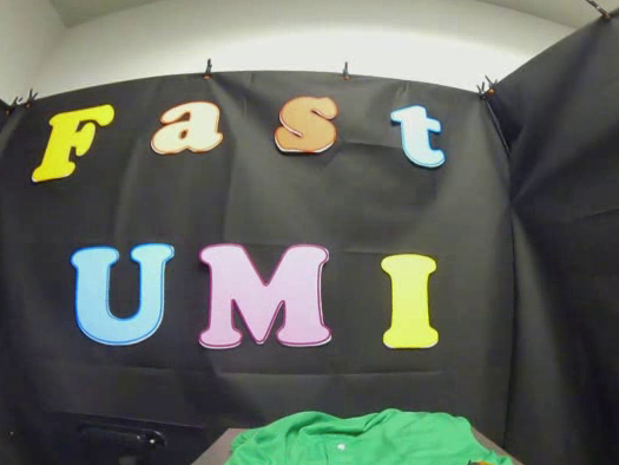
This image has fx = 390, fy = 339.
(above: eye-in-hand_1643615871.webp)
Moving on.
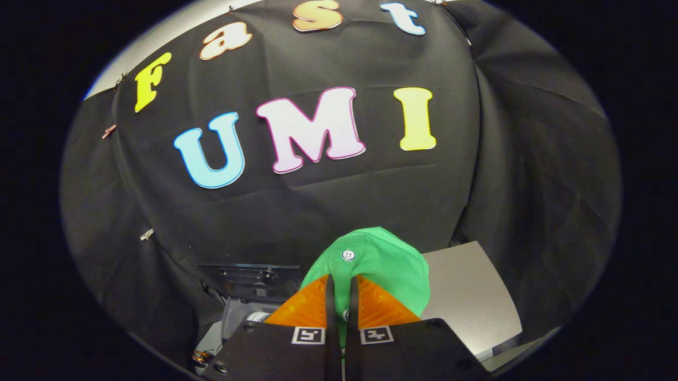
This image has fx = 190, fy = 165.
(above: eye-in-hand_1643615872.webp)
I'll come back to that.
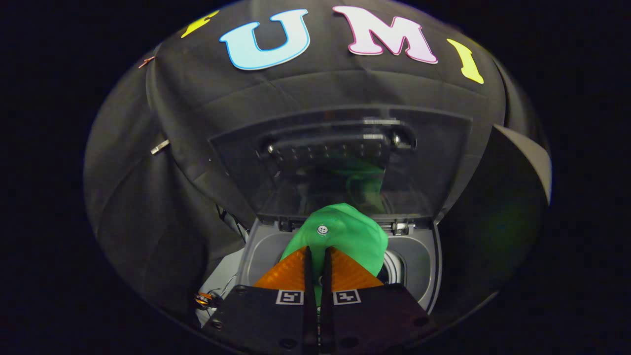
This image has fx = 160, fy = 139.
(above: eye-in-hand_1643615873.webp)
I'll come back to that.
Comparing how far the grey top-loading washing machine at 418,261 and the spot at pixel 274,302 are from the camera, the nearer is the spot at pixel 274,302.
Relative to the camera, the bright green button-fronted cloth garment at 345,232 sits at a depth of 0.142 metres.
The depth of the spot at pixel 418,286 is 0.187 metres.
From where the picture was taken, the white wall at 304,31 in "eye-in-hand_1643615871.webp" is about 1.404 metres away.
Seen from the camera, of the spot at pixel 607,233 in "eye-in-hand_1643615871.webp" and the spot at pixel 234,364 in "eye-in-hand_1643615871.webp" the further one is the spot at pixel 234,364 in "eye-in-hand_1643615871.webp".
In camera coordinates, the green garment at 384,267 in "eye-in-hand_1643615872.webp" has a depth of 0.134 metres.
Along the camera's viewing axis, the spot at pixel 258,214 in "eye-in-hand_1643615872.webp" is 0.756 metres out.
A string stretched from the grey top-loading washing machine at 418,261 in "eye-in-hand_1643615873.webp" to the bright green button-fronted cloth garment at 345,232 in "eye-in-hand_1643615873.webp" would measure 0.214 metres.
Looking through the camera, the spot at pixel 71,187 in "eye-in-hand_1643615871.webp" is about 1.070 metres away.
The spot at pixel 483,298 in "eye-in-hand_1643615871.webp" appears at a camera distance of 0.979 metres.
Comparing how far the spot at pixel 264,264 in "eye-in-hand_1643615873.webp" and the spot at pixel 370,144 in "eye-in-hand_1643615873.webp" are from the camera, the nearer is the spot at pixel 370,144 in "eye-in-hand_1643615873.webp".
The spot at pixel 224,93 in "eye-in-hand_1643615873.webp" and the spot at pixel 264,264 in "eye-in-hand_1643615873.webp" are 0.613 metres apart.
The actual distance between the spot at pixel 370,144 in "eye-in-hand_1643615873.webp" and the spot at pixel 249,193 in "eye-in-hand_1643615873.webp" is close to 0.228 metres.
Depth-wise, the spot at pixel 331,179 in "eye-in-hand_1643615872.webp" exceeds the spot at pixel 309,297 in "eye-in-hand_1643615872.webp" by 0.632 metres.
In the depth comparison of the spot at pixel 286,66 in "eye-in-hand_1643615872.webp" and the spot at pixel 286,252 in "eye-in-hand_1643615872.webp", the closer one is the spot at pixel 286,66 in "eye-in-hand_1643615872.webp".
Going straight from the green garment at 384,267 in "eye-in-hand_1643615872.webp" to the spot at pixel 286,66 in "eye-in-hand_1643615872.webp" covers 0.717 metres.
